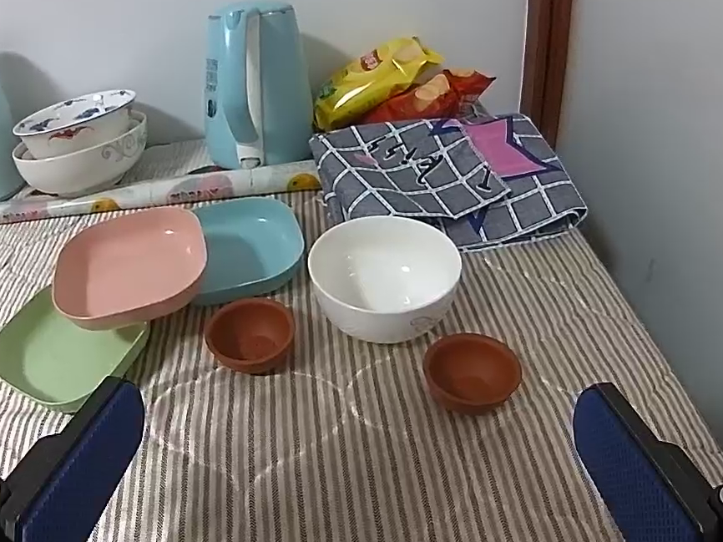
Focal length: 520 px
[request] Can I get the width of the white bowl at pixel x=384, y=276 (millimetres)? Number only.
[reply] 118
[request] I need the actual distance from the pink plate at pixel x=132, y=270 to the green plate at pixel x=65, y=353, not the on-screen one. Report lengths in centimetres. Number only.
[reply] 10.0
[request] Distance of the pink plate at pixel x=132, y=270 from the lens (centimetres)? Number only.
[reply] 43.8
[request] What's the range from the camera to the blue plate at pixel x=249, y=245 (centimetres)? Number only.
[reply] 51.5
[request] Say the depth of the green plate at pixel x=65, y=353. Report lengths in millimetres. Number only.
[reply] 394
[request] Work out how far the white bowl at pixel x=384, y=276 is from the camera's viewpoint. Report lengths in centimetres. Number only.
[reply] 44.8
